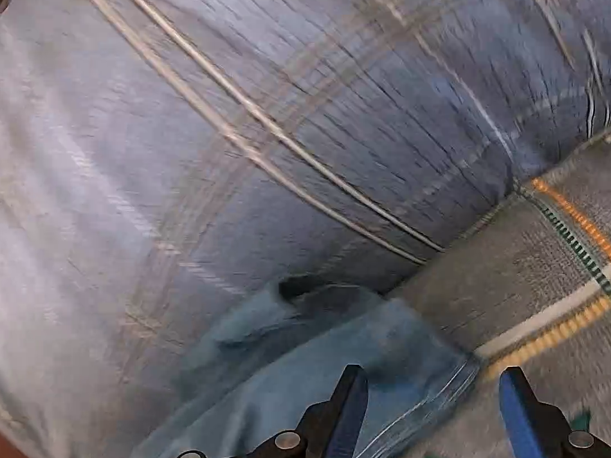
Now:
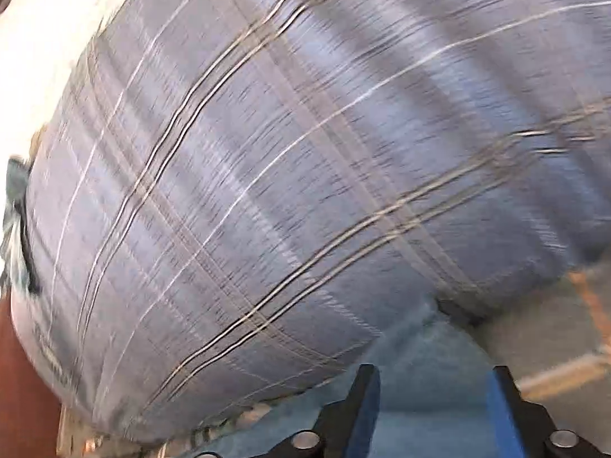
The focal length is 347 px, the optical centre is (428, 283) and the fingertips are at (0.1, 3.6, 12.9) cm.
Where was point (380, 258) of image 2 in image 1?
[246, 195]
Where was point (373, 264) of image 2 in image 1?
[239, 207]
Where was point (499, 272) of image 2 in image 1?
[421, 187]
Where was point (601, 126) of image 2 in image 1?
out of view
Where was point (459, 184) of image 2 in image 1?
[333, 61]
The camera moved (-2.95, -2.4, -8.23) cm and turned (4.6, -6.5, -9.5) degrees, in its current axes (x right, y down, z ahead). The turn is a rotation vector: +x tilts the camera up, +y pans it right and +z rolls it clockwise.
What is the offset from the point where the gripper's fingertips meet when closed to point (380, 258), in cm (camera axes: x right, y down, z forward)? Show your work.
Match in image 1: (246, 195)
Lens distortion: too large to triangulate
Depth ~ 24.0 cm
Right of the camera = (x - centre x) * depth / focal length = (380 - 428) * 24.0 / 347 = -3.3 cm
Down from the camera = (y - centre y) * depth / focal length = (258 - 283) * 24.0 / 347 = -1.7 cm
Offset = (right, down, depth) - fingertips = (-3.3, -1.7, 24.0) - (0.1, 3.6, 12.9) = (-3.4, -5.3, 11.1) cm
Between the fingers? no
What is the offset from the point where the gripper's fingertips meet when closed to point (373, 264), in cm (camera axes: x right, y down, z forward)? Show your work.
Match in image 1: (239, 207)
Lens distortion: too large to triangulate
Depth ~ 24.3 cm
Right of the camera = (x - centre x) * depth / focal length = (373 - 428) * 24.3 / 347 = -3.9 cm
Down from the camera = (y - centre y) * depth / focal length = (264 - 283) * 24.3 / 347 = -1.3 cm
Offset = (right, down, depth) - fingertips = (-3.9, -1.3, 24.3) - (0.1, 3.6, 12.9) = (-4.0, -4.9, 11.4) cm
Between the fingers? no
